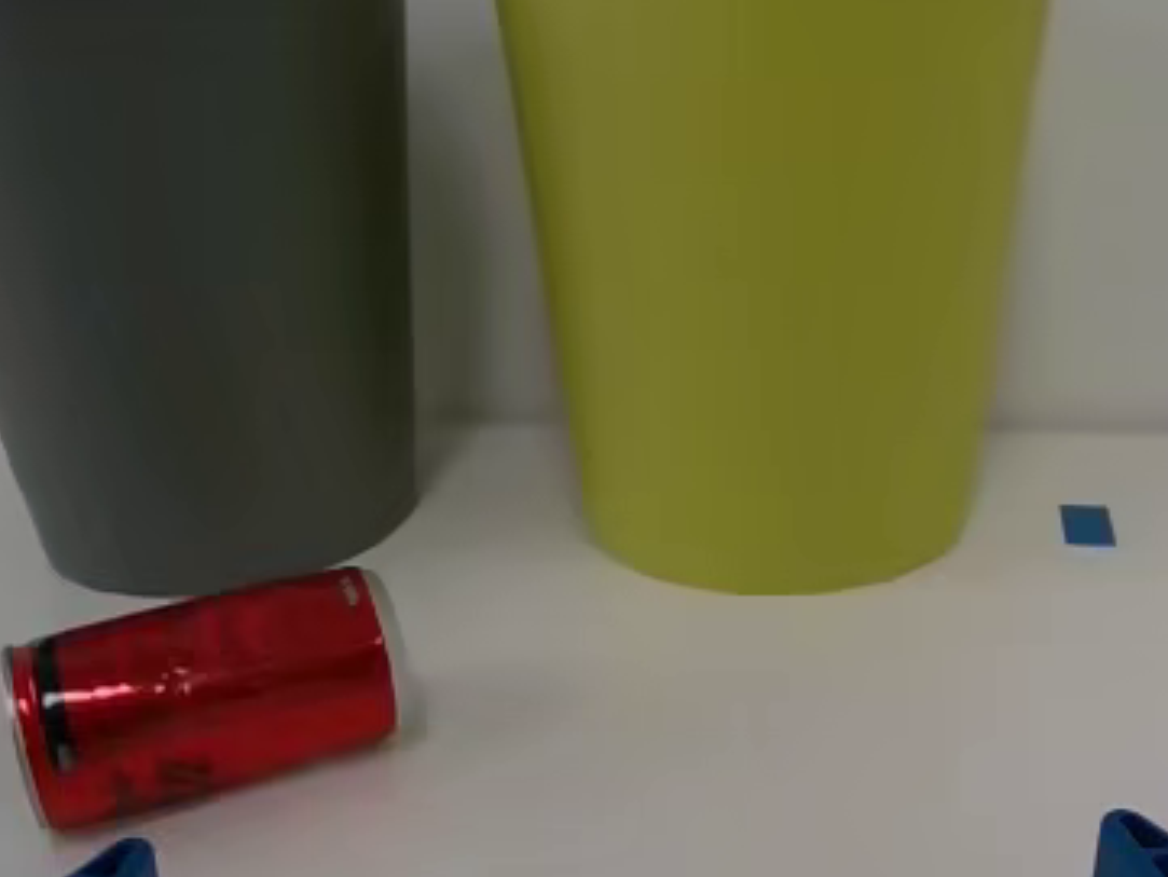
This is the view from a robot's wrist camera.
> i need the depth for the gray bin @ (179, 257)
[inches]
16.8 in
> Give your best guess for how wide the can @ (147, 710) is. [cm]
5.3 cm
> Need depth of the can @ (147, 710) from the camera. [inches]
13.4 in
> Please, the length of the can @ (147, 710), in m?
0.103 m
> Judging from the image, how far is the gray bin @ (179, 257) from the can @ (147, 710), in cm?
16.5 cm
